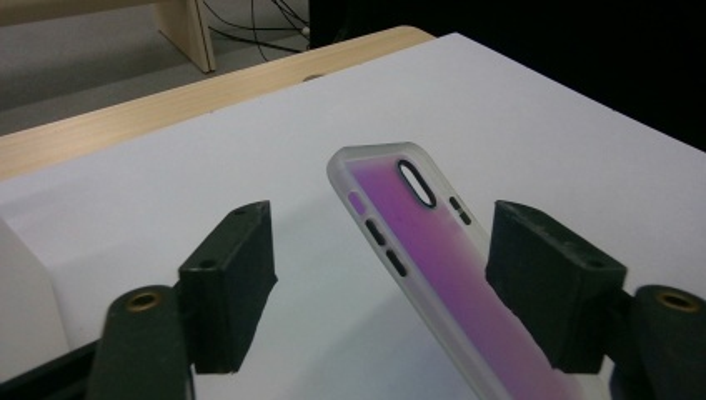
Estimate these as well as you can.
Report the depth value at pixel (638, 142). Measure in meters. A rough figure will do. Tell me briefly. In camera coordinates, pixel (638, 142) has a depth of 0.39 m.
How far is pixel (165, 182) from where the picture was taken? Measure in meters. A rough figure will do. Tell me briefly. The range from the camera to pixel (165, 182) is 0.29 m.
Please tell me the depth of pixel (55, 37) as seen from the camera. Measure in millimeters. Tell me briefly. Measured from the camera, pixel (55, 37) is 1784 mm away.
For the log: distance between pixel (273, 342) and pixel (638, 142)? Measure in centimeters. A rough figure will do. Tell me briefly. In the real scene, pixel (273, 342) and pixel (638, 142) are separated by 43 cm, point to point.
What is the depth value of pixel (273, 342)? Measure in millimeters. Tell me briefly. Seen from the camera, pixel (273, 342) lies at a depth of 214 mm.
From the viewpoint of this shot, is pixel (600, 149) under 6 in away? no
